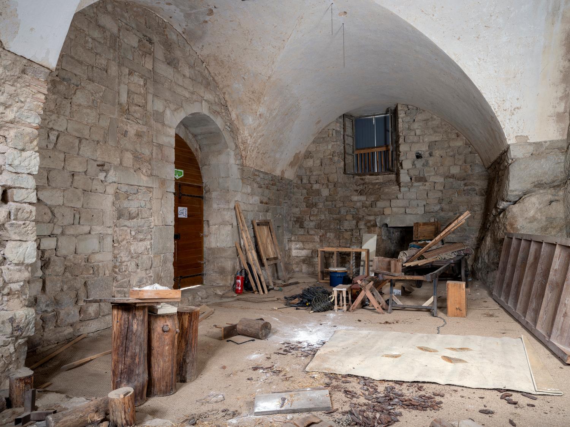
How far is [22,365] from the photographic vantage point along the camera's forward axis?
2.87m

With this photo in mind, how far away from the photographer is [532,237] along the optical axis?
4.70 m

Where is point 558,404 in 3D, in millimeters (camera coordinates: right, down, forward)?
(1757, 1232, 2549)

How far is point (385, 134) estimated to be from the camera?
9750 mm

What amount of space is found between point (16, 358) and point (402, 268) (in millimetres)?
4574

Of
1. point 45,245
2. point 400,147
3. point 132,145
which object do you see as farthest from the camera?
point 400,147

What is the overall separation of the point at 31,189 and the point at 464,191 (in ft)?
25.6

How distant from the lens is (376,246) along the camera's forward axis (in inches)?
348

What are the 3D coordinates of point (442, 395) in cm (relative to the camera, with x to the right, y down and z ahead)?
(109, 126, 274)

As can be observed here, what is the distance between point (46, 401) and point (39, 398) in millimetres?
93

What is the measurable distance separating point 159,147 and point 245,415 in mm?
3846

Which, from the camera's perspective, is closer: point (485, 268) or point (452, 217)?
point (485, 268)

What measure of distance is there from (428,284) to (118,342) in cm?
615

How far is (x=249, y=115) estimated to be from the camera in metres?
7.07

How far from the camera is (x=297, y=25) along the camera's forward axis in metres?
5.66

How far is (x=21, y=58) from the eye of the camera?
2850 mm

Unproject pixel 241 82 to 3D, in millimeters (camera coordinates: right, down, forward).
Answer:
(-731, -2196, 6656)

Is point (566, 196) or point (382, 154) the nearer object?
point (566, 196)

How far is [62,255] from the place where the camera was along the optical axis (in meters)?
3.99

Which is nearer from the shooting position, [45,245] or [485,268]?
[45,245]

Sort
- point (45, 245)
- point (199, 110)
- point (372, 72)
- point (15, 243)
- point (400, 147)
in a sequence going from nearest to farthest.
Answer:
1. point (15, 243)
2. point (45, 245)
3. point (199, 110)
4. point (372, 72)
5. point (400, 147)

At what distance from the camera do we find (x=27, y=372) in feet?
8.72

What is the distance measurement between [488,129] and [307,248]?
4780 mm
